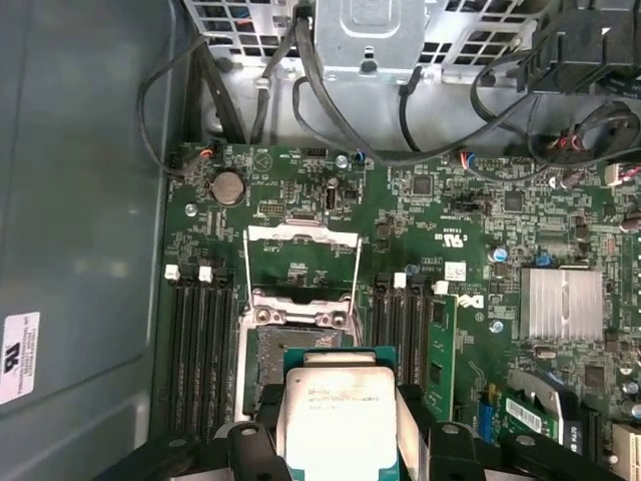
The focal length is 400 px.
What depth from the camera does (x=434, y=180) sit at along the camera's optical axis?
25.2 centimetres

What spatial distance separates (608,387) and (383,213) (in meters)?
0.174

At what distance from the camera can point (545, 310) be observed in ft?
0.770

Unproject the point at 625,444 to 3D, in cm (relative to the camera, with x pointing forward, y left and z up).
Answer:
(23.0, -17.9, -11.6)

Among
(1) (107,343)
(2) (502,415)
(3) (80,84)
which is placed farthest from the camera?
(2) (502,415)

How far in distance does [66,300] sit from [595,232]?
0.294m

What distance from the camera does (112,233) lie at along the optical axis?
0.199m

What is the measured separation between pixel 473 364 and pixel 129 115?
0.244 meters

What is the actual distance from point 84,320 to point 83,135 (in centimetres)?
8.2

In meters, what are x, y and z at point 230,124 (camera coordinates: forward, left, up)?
(0.267, 0.059, 0.081)

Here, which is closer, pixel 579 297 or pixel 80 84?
pixel 80 84

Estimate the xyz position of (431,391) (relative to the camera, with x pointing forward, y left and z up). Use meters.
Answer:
(0.230, -0.066, -0.085)

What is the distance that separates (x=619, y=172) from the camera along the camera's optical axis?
247mm

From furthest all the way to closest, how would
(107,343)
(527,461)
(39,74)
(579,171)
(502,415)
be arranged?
(579,171)
(502,415)
(107,343)
(39,74)
(527,461)

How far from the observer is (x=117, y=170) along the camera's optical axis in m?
0.200

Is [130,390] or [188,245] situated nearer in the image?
[130,390]

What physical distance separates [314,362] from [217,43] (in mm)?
209

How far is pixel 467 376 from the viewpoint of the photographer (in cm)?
24.3

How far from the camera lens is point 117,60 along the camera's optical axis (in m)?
0.195

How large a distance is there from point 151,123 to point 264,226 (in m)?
0.090

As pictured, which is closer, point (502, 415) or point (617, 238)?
point (502, 415)

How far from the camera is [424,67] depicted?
265 mm

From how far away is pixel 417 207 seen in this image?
25.1 cm
